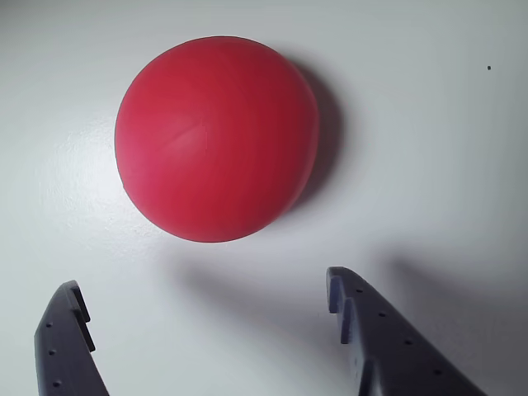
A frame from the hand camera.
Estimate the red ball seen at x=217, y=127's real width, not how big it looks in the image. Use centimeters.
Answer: 5.5
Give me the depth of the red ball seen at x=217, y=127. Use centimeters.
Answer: 10.2
